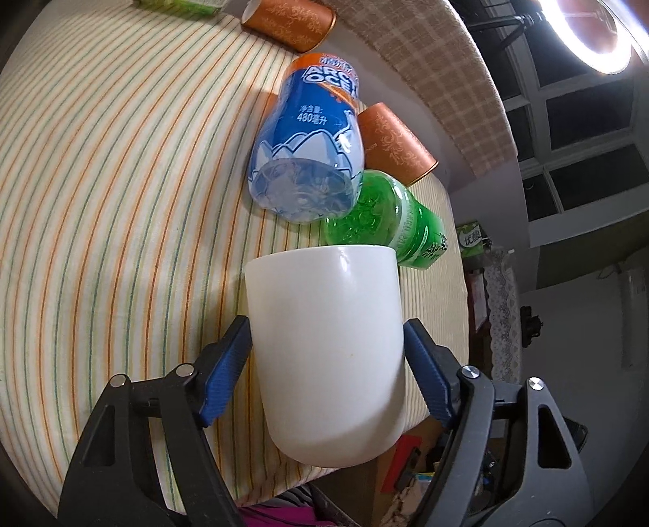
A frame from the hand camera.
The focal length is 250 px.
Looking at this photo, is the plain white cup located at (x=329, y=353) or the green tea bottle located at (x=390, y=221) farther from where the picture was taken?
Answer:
The green tea bottle is more distant.
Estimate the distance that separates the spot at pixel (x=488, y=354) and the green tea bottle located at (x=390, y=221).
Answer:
Estimated: 117.0 cm.
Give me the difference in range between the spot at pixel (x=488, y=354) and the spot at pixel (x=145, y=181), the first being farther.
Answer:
The spot at pixel (x=488, y=354) sits 82.2 cm further back.
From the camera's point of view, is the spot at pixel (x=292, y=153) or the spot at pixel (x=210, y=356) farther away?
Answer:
The spot at pixel (x=292, y=153) is the more distant one.
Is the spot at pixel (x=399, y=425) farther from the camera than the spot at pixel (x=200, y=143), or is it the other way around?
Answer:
My answer is the spot at pixel (x=200, y=143).
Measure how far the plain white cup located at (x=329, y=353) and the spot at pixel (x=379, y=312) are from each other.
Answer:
Best guess: 2.4 cm.
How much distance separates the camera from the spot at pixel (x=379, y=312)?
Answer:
Its depth is about 8.9 cm.
